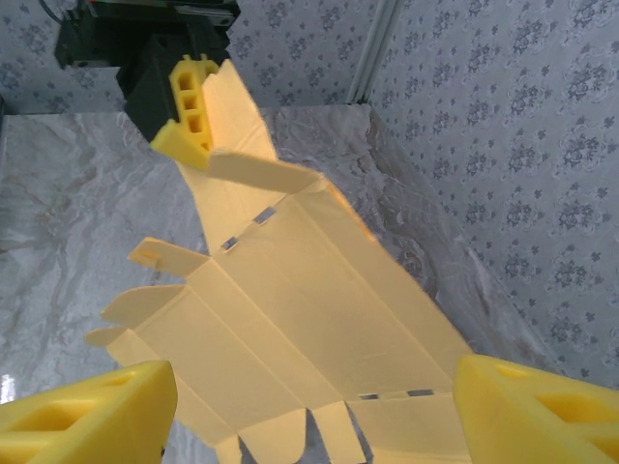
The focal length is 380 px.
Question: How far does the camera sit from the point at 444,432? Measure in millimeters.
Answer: 225 millimeters

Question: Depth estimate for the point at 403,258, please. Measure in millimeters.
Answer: 619 millimeters

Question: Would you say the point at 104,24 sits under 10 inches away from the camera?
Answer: Yes

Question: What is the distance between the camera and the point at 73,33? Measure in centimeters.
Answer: 19.8 centimeters

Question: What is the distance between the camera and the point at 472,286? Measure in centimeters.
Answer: 61.4 centimeters

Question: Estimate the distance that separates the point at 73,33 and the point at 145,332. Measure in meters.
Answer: 0.225 meters

